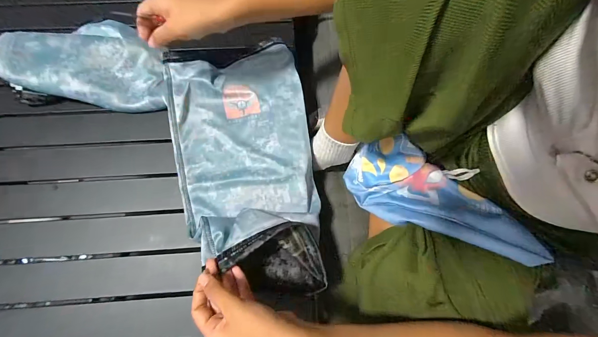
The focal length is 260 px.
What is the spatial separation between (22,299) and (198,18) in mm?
447

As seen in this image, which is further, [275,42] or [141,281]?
[275,42]

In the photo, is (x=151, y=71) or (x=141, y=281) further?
(x=151, y=71)

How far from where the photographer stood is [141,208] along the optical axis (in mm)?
402

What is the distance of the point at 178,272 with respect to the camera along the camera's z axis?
0.38 meters

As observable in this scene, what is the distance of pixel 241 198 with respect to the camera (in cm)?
40.7

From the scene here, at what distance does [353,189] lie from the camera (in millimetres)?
472

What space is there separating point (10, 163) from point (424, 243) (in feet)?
2.09

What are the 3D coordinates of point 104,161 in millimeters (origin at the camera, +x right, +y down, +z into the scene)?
(-311, -11, 420)

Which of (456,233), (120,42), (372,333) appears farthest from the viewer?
(120,42)

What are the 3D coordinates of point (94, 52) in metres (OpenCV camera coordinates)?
(-0.331, -0.188, 0.425)

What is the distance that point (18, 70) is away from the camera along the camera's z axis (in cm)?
39.8

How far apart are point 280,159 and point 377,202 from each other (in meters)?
0.17

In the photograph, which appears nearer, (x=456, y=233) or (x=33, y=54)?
(x=456, y=233)

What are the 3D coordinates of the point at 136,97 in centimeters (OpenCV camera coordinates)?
(-26.4, -11.5, 42.8)

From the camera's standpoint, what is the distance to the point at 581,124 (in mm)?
189

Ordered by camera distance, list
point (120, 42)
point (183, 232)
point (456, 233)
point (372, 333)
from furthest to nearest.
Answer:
point (120, 42)
point (183, 232)
point (456, 233)
point (372, 333)

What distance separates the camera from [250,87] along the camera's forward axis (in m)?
0.45

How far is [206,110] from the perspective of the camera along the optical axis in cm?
44.3

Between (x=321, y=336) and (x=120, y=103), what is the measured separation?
0.45 meters

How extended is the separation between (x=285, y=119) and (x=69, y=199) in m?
0.36

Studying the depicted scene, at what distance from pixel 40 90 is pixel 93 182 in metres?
0.16

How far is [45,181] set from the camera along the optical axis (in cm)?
40.9
